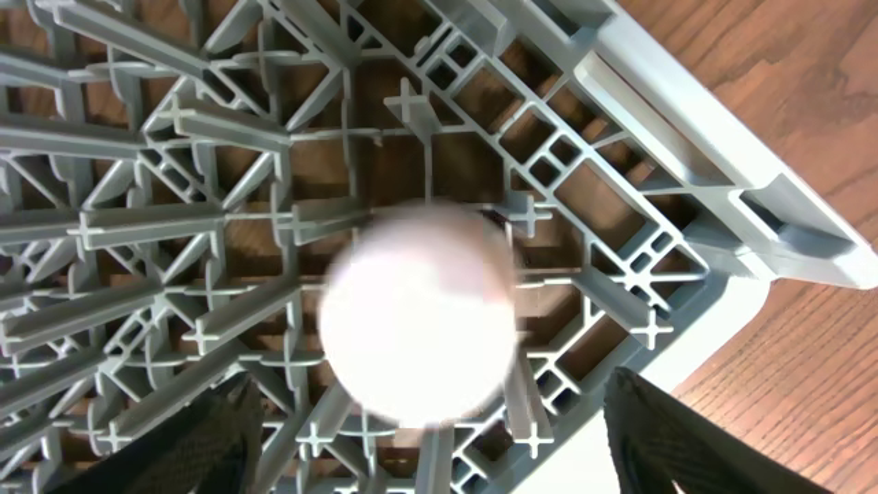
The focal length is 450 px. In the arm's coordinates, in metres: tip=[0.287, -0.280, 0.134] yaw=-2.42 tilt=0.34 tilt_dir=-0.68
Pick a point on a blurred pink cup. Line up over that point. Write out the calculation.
Blurred pink cup: pixel (417, 316)
Where the gripper would land: (441, 357)
Gap right in the image ≈ -0.007 m
Gap up in the image ≈ 0.012 m
Image right, in the arm's axes = (cos(yaw), sin(yaw)) = (cos(-2.42), sin(-2.42)) = (-0.751, -0.661)
Image up, in the arm's axes = (-sin(yaw), cos(yaw)) = (0.661, -0.751)
Move = gap right * image right + gap up * image up = -0.007 * (-0.751, -0.661) + 0.012 * (0.661, -0.751) = (0.013, -0.004) m
Target = tip + move = (0.287, -0.280) + (0.013, -0.004) = (0.300, -0.284) m
Length of the move = sqrt(0.013^2 + (-0.004)^2) = 0.014 m
Already lined up (within 0.02 m)? 0.014 < 0.02, so yes
